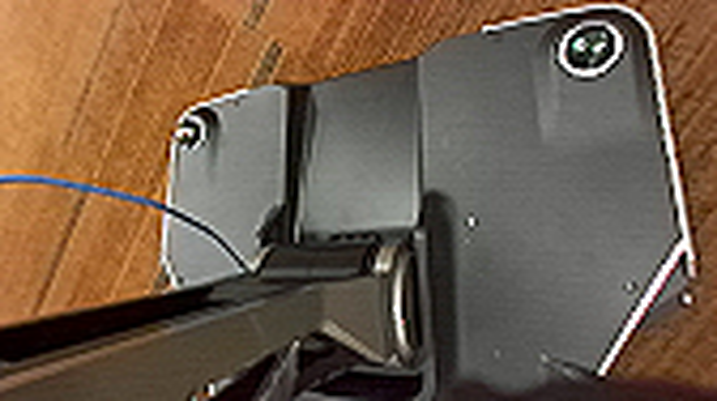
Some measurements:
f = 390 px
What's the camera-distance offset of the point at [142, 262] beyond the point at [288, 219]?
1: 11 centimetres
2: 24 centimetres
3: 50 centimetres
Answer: 3: 50 centimetres
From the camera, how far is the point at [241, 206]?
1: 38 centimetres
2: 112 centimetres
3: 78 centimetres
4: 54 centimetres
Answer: 4: 54 centimetres
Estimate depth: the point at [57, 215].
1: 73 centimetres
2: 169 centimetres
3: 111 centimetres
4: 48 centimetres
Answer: 3: 111 centimetres
